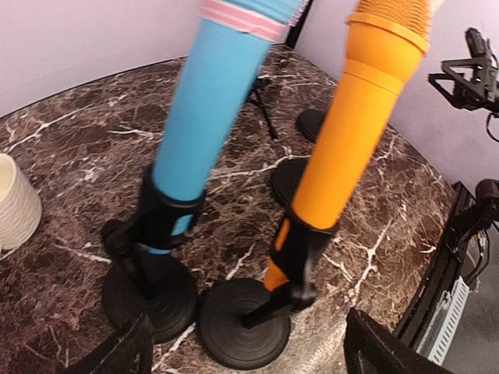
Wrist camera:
**Question:** Before approaching the microphone @ (387, 43), how far must I move horizontally and vertically to be lined up?
(A) 7 cm to the left, 11 cm down (B) 7 cm to the right, 11 cm up (C) 7 cm to the left, 11 cm up (D) 7 cm to the right, 11 cm down
**Answer:** (B)

**Question:** find the forward offset of the microphone @ (387, 43) from the fingertips along the gripper's axis
(A) 6 cm (B) 12 cm
**Answer:** (A)

